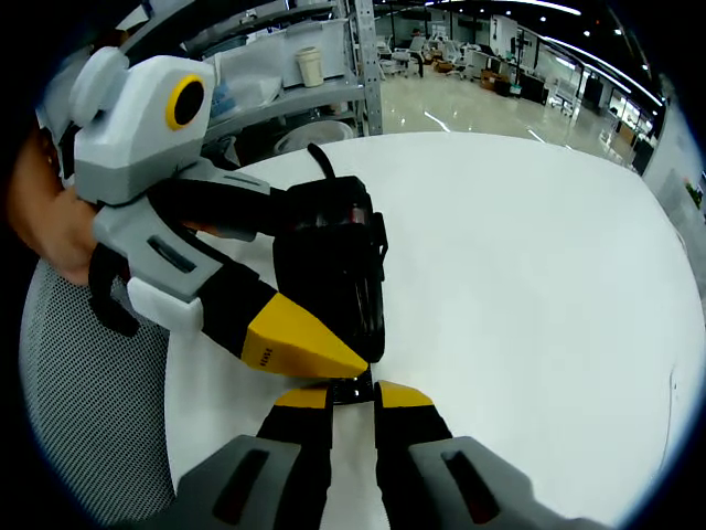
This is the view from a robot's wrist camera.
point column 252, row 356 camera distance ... 7.8 cm
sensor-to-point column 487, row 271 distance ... 15.9 cm
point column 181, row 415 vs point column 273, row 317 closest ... Point column 273, row 317
